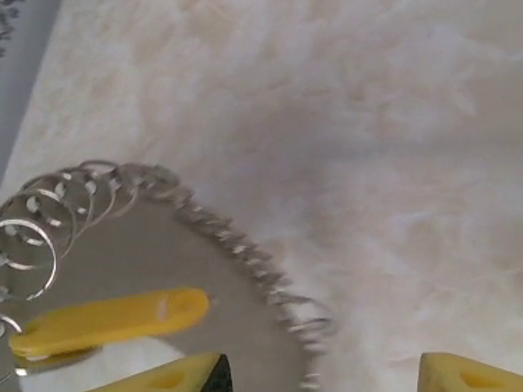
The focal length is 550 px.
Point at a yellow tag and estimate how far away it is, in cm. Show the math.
Pixel: (167, 312)
Opposite edges: (10, 340), (209, 302)
Size in pixels = √((209 - 10)² + (340 - 302)²) = 203 px
True size ≈ 5.1 cm
Distance = focal length · true size / size in pixels = 550 · 5.1 / 203 = 13.8 cm
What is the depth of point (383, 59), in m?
0.300
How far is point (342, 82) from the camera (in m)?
0.316
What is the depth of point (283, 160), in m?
0.332
